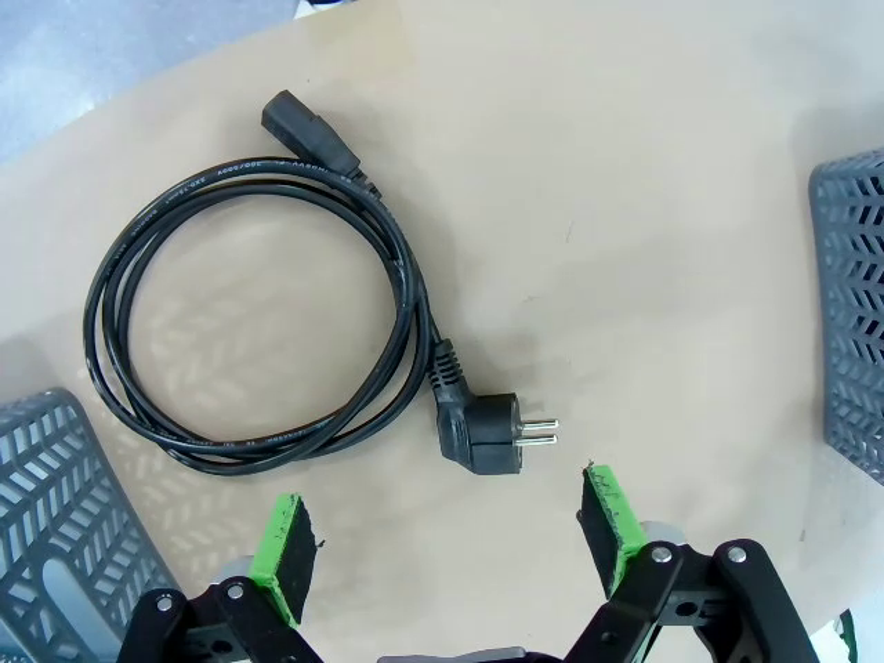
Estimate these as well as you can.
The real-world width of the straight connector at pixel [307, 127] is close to 1.6 centimetres.
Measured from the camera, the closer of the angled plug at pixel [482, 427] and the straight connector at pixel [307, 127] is the straight connector.
